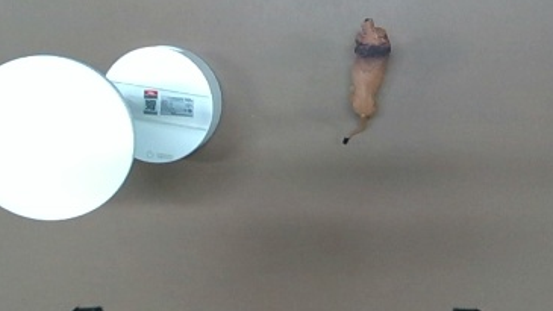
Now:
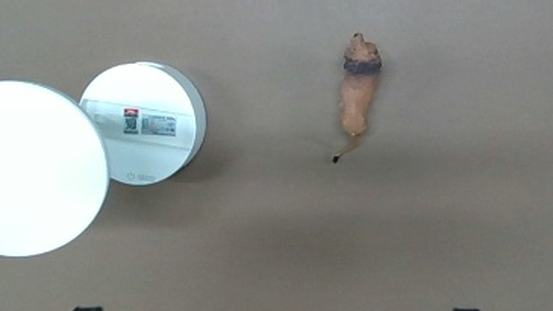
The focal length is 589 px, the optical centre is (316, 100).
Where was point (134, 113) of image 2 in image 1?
[153, 94]
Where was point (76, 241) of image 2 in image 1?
[94, 225]
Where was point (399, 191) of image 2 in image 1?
[406, 172]
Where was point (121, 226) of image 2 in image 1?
[137, 207]
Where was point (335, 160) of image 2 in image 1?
[345, 141]
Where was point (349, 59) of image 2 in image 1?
[360, 43]
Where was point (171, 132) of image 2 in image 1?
[189, 113]
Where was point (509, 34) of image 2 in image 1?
[514, 21]
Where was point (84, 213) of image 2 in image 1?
[111, 181]
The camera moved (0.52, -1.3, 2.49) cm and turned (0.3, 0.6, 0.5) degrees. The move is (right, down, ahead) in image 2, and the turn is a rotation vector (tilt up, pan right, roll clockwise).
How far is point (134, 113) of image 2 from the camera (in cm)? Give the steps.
Match in image 1: (153, 94)
Lens distortion: small
Without the rotation = (153, 94) rotated by (-0.3, -0.6, -0.5) degrees = (146, 99)
Parallax in y = 99 - 113 = -14 px
Pixels from centre = 99 - 100 = -1 px
Depth = (focal length × move down - pixels from centre × move ahead) / parallax = (589 × (-1.3) - (-1) × 2.49) / (-14) = (-765.7 - (-2.49)) / (-14) = -763.21 / (-14) = 54.5 cm
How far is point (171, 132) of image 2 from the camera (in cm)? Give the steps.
Match in image 1: (189, 113)
Lens distortion: small
Without the rotation = (189, 113) rotated by (-0.3, -0.6, -0.5) degrees = (183, 117)
Parallax in y = 117 - 132 = -15 px
Pixels from centre = 117 - 100 = 17 px
Depth = (focal length × move down - pixels from centre × move ahead) / parallax = (589 × (-1.3) - 17 × 2.49) / (-15) = (-765.7 - 42.33) / (-15) = -808.03 / (-15) = 53.9 cm
